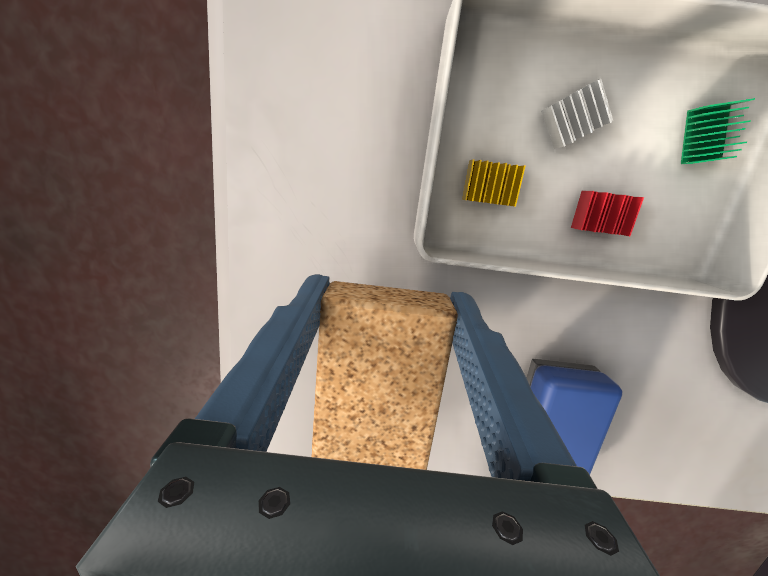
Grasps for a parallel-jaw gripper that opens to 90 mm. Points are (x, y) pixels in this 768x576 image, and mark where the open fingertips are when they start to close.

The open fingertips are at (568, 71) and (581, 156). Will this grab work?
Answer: Yes

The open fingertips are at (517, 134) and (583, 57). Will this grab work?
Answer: No

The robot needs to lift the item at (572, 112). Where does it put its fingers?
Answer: [[559, 75], [586, 154]]

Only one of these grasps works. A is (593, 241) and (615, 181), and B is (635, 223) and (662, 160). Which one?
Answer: A

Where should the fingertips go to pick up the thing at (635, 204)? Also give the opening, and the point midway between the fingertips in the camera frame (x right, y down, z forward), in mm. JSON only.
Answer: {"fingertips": [[540, 194], [661, 222]], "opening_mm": 77, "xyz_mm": [130, -47, 194]}

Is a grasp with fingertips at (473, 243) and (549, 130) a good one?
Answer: No

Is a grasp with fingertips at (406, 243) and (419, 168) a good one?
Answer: No

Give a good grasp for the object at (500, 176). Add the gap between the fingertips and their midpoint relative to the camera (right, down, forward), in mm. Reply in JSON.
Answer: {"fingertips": [[480, 221], [498, 141]], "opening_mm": 45, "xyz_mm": [62, -62, 190]}

